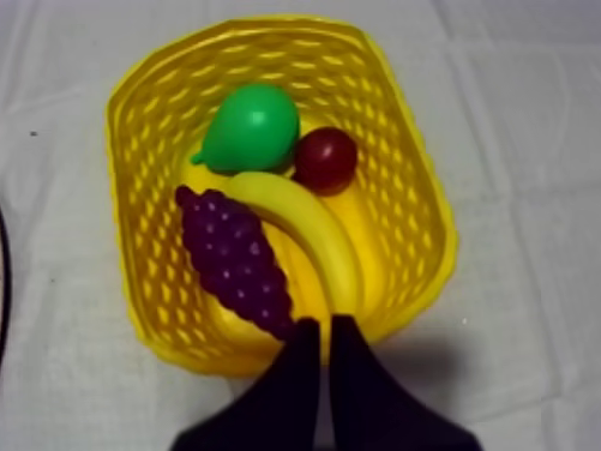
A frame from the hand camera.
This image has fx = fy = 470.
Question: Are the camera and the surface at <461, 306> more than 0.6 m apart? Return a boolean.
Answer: False

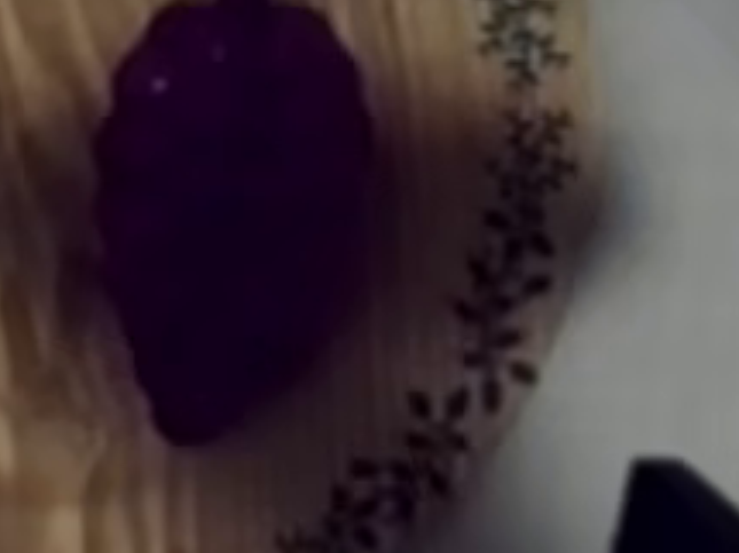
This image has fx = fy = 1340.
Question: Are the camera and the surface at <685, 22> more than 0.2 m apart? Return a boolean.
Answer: True

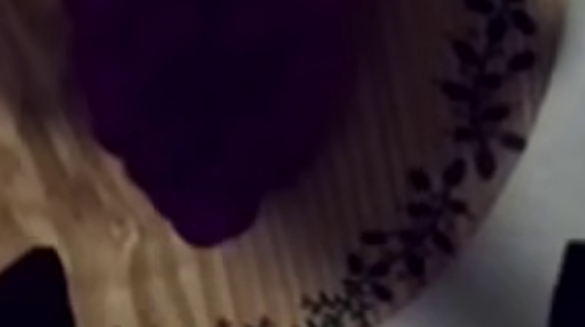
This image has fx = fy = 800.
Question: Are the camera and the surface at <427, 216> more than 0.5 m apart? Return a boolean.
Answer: False

